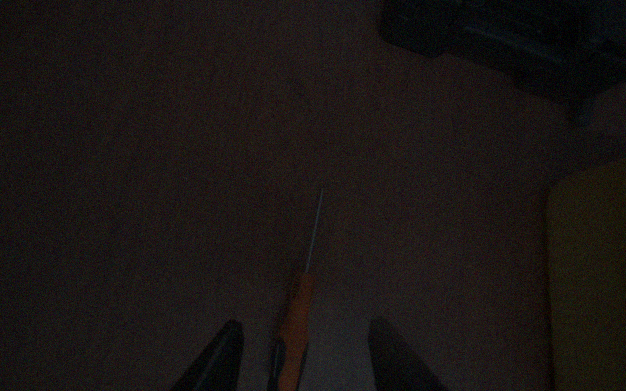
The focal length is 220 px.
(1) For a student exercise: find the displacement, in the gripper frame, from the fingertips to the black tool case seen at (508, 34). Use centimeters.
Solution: right: 17.9; up: 12.4; forward: 17.5
